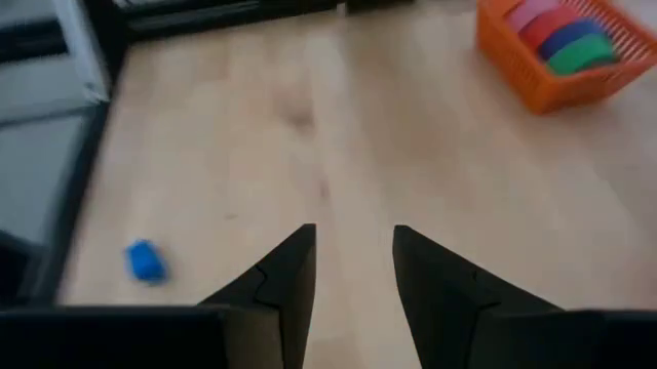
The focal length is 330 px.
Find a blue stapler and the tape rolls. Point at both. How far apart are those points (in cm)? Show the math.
Blue stapler: pixel (145, 260), depth ≈ 26.0 cm
Tape rolls: pixel (559, 36), depth ≈ 30.1 cm
Difference in the image plane ≈ 40.6 cm
Depth difference = 30.1 − 26.0 = 4.1 cm
Straight-line distance = √(difference in the image plane² + depth difference²) = √(40.6² + 4.1²) = 40.8 cm
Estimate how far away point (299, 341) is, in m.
0.08
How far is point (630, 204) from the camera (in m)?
0.27
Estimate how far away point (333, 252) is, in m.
0.27
